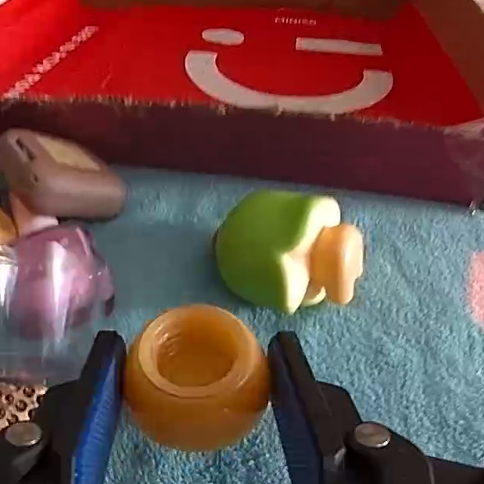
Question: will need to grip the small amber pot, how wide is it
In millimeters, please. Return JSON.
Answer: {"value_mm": 33}

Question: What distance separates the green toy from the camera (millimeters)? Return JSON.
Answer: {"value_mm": 142}

